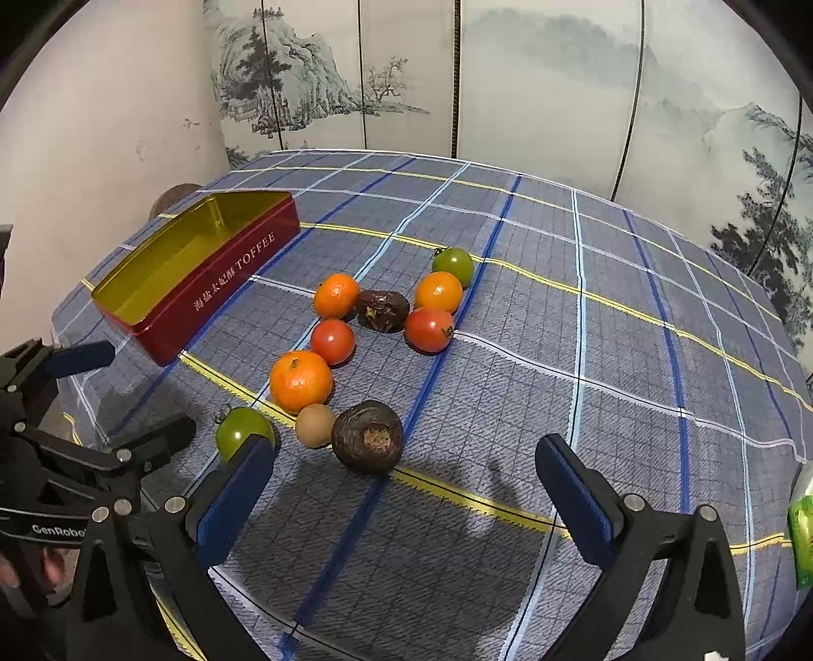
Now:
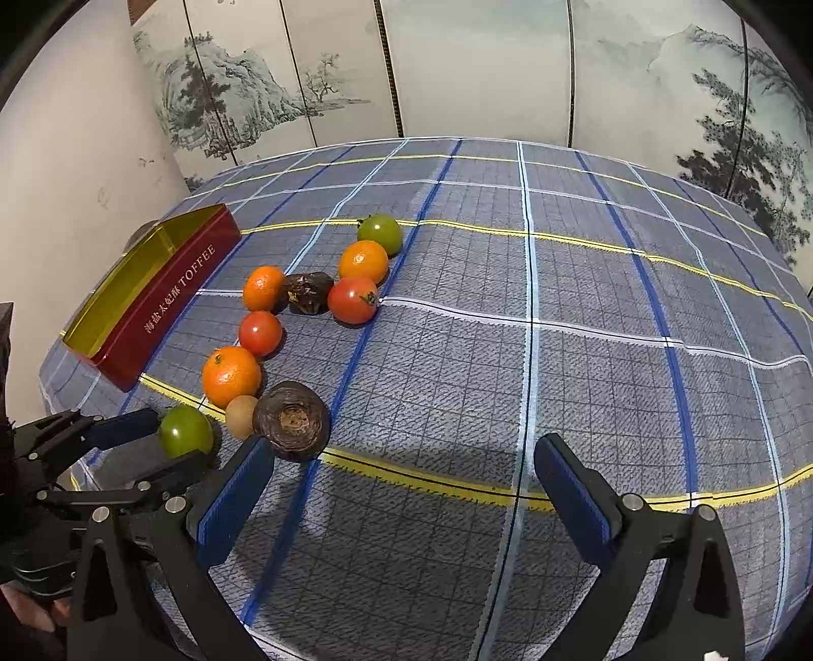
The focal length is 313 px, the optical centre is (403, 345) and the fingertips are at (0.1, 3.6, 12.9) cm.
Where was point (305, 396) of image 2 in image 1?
[389, 418]
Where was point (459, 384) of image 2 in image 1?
[517, 425]
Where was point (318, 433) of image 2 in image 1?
[396, 453]
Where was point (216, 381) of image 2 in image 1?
[291, 385]
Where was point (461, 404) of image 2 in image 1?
[517, 442]
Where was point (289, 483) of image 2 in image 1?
[356, 495]
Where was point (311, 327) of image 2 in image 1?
[381, 344]
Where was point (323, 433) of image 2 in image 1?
[398, 453]
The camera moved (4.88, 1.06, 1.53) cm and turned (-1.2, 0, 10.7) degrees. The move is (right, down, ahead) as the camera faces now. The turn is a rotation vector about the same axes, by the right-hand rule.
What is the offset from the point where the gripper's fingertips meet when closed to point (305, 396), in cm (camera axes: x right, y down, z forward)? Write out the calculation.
Match in image 1: (389, 418)
Lens distortion: small
Corrected for the turn = (389, 418) rotated by (1.2, 0, -10.7) degrees = (402, 412)
Parallax in x = 402 - 305 = 97 px
Pixels from centre = 402 - 403 = -1 px
Depth = (focal length * move right - pixels from centre * move ahead) / parallax = (313 * 4.88 - (-1) * 1.53) / 97 = (1527.44 - (-1.53)) / 97 = 1528.97 / 97 = 15.8 cm
Right of the camera ≈ -5.2 cm
Down from the camera ≈ 2.7 cm
Offset = (right, down, depth) - fingertips = (-5.2, 2.7, 15.8) - (0.1, 3.6, 12.9) = (-5.3, -0.9, 2.9) cm
Between the fingers? no
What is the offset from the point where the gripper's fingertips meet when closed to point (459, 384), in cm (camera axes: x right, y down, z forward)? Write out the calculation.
Match in image 1: (517, 425)
Lens distortion: too large to triangulate
Depth ≈ 17.0 cm
Right of the camera = (x - centre x) * depth / focal length = (459 - 403) * 17.0 / 313 = 3.0 cm
Down from the camera = (y - centre y) * depth / focal length = (384 - 345) * 17.0 / 313 = 2.1 cm
Offset = (right, down, depth) - fingertips = (3.0, 2.1, 17.0) - (0.1, 3.6, 12.9) = (2.9, -1.5, 4.1) cm
Between the fingers? no
